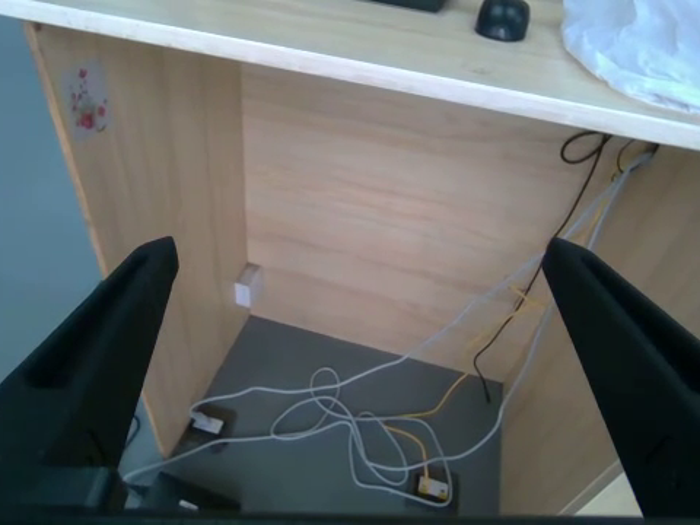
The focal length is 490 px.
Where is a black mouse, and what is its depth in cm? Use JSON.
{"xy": [502, 21], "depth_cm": 46.3}
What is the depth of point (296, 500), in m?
1.064
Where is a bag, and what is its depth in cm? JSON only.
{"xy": [694, 56], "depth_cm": 37.4}
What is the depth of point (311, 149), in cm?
97.6
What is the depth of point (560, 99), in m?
0.354
